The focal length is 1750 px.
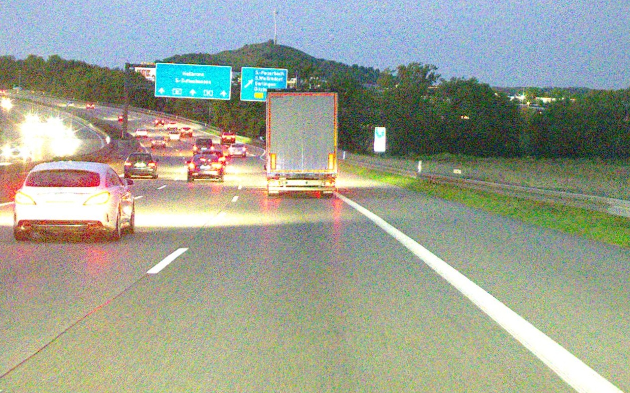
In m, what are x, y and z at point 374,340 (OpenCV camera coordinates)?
(0.49, 1.18, 14.37)

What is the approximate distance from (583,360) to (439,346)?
136 cm

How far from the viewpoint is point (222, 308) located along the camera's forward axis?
17179mm

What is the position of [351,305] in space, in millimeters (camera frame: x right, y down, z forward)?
(370, 1100, 17734)

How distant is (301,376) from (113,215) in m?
17.7

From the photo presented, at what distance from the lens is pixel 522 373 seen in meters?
12.2

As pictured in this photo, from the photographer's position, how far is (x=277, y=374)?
39.5 ft

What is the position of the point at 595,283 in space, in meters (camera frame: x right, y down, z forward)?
(3.34, 1.04, 20.74)

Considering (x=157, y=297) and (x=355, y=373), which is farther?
(x=157, y=297)

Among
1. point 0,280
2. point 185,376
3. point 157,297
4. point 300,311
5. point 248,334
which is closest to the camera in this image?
point 185,376

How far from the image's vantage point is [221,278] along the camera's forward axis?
21304 millimetres

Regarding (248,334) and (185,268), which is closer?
(248,334)

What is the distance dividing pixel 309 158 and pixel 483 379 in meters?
49.6

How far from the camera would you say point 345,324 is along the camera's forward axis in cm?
1577

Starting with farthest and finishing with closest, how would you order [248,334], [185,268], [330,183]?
[330,183]
[185,268]
[248,334]

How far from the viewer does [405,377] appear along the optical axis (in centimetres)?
1201

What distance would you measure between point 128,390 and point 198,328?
3948mm

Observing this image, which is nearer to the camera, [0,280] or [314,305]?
[314,305]

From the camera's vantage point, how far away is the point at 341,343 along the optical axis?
14.1 meters

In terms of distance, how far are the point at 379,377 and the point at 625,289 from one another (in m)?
8.55

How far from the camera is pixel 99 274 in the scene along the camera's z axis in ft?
72.3

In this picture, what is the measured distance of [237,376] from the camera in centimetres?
1205

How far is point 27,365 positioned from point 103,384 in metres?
1.10
